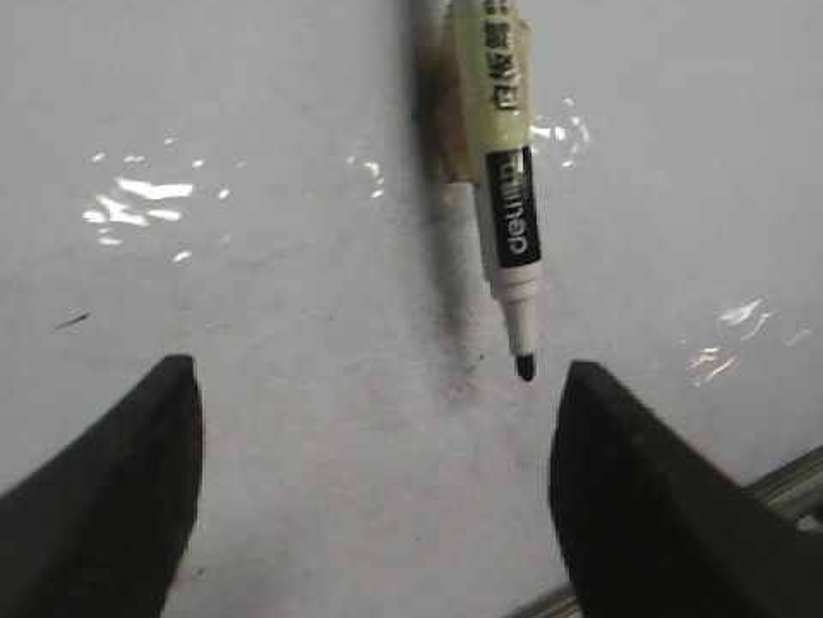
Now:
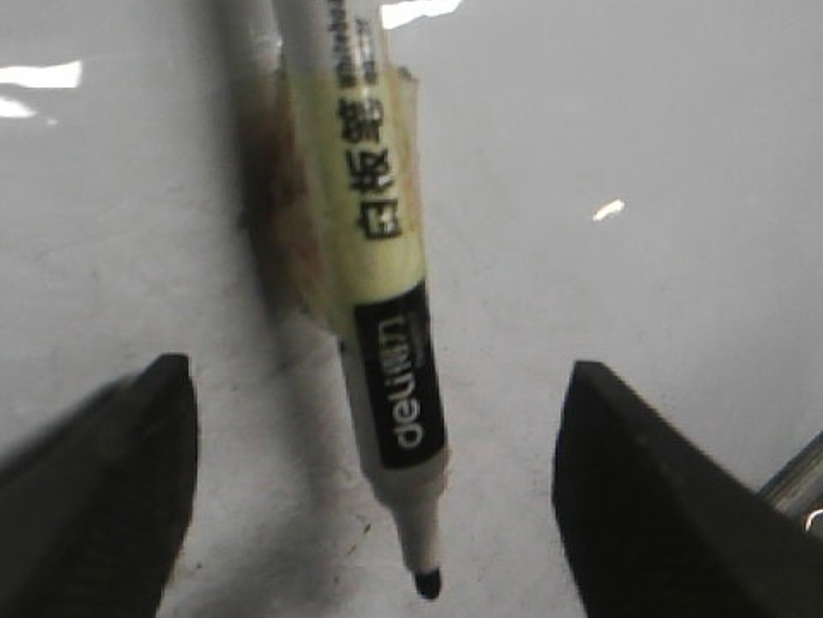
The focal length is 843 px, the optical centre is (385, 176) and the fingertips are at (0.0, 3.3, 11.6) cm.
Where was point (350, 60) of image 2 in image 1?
out of view
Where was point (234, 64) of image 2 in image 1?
[417, 16]
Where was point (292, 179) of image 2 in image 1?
[450, 80]
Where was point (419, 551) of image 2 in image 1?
[520, 338]
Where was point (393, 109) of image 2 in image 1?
[516, 35]
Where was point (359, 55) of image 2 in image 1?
out of view
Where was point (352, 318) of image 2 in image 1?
[484, 162]
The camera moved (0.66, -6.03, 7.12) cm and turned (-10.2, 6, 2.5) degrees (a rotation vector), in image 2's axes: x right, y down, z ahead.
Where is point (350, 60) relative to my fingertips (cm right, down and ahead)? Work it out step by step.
Same point in image 1: out of view, so can't triangulate
Depth: about 11.6 cm
Right of the camera = (x - centre x) * depth / focal length = (350 - 385) * 11.6 / 843 = -0.5 cm
Down from the camera = (y - centre y) * depth / focal length = (60 - 176) * 11.6 / 843 = -1.6 cm
Offset = (right, down, depth) - fingertips = (-0.5, -1.6, 11.6) - (0.0, 3.3, 11.6) = (-0.5, -4.9, 0.0) cm
Between the fingers? no
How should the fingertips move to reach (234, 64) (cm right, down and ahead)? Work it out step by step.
Same point in image 1: (417, 16)
Lens distortion: small
Without the rotation = (417, 16) rotated by (10.2, -6, -2.5) degrees = (317, -147)
Parallax in y = -147 - 64 = -211 px
Pixels from centre = -147 - 176 = -323 px
Depth = (focal length * move down - pixels from centre * move ahead) / parallax = (843 * (-6.03) - (-323) * 7.12) / (-211) = (-5083.29 - (-2299.76)) / (-211) = -2783.53 / (-211) = 13.2 cm
Right of the camera = (x - centre x) * depth / focal length = (234 - 385) * 13.2 / 843 = -2.4 cm
Down from the camera = (y - centre y) * depth / focal length = (64 - 176) * 13.2 / 843 = -1.8 cm
Offset = (right, down, depth) - fingertips = (-2.4, -1.8, 13.2) - (0.0, 3.3, 11.6) = (-2.4, -5.1, 1.6) cm
Between the fingers? no
